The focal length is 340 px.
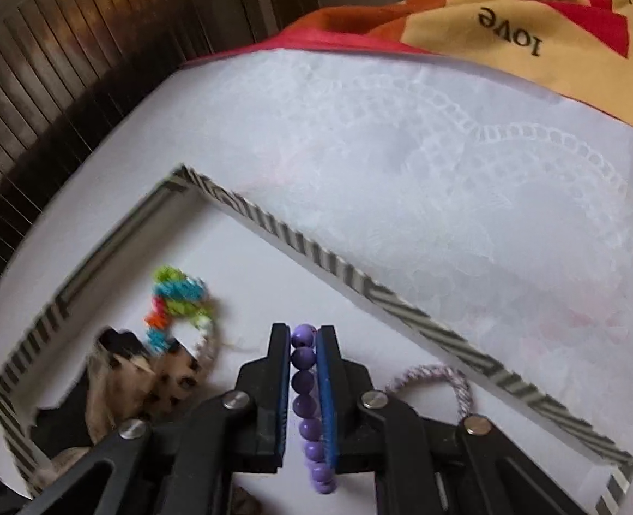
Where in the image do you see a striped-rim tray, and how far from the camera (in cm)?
(417, 315), 14.1 cm

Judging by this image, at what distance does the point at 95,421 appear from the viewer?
0.390ft

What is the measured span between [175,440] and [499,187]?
187 millimetres

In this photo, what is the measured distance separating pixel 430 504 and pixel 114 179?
0.312 m

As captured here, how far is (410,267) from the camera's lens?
0.174 m

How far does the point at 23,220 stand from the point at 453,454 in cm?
48.9

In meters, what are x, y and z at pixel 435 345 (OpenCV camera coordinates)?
(0.057, 0.042, 0.149)

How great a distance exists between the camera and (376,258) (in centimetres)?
18.2

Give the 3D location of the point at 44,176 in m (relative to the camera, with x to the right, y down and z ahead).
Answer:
(-0.347, -0.103, 0.313)

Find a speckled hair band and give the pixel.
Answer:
[427,375]

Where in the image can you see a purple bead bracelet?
[305, 399]

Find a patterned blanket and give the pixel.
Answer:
(585, 11)

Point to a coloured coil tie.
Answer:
[173, 298]

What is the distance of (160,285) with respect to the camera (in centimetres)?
17.9

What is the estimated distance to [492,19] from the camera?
0.173m

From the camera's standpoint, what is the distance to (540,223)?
0.153 meters

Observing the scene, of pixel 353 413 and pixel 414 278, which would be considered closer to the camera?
pixel 353 413

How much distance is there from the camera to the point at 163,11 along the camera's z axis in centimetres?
33.5

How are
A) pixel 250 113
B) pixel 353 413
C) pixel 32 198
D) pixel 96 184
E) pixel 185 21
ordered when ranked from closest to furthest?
pixel 353 413, pixel 250 113, pixel 96 184, pixel 32 198, pixel 185 21

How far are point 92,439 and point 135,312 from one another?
3.68 inches

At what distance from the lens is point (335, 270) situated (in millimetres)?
166

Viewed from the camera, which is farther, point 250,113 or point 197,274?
point 250,113
